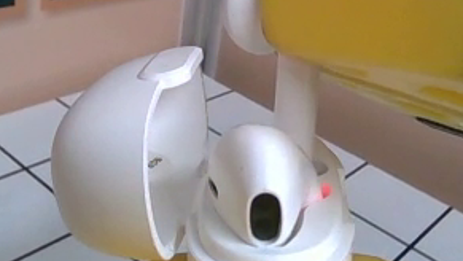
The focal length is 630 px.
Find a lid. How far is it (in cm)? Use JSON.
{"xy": [131, 140], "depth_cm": 7.0}
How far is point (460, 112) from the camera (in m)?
0.09
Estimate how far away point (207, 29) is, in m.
0.86
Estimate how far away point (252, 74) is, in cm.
84.8
